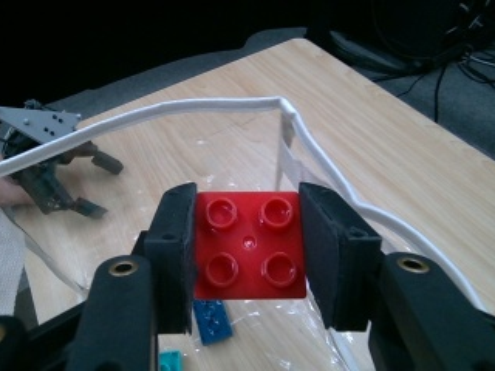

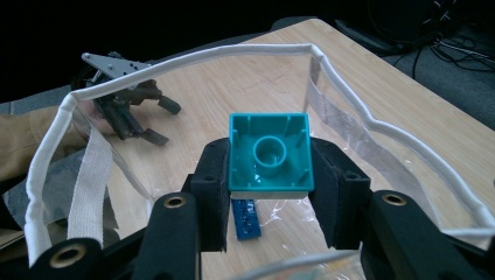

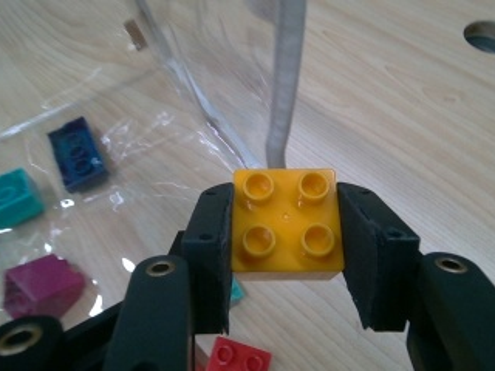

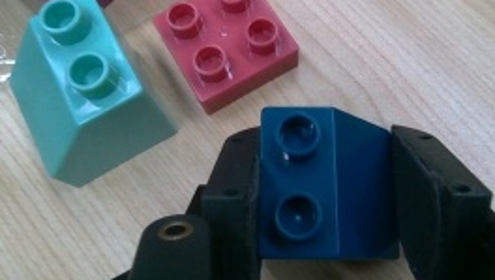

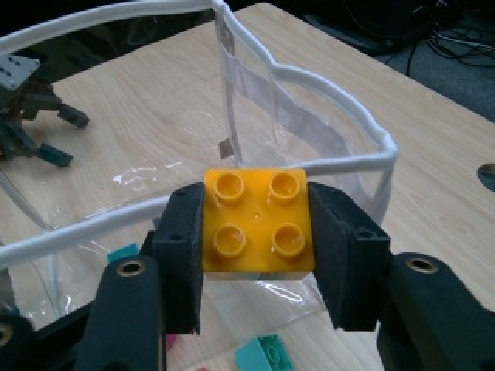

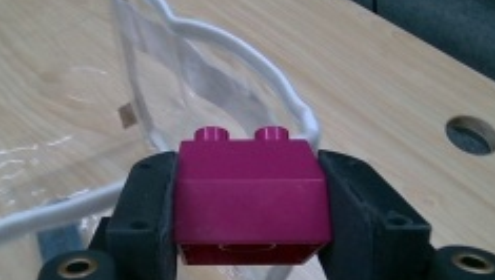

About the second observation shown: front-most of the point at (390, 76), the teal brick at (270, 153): teal brick at (270, 153)
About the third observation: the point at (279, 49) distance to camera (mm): 116
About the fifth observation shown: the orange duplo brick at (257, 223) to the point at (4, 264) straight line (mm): 102
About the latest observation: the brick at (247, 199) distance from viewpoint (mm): 94
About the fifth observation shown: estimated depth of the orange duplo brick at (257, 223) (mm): 101
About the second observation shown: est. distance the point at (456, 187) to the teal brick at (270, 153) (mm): 129
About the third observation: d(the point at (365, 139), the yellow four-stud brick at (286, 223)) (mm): 188
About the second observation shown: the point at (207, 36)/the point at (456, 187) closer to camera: point at (456, 187)
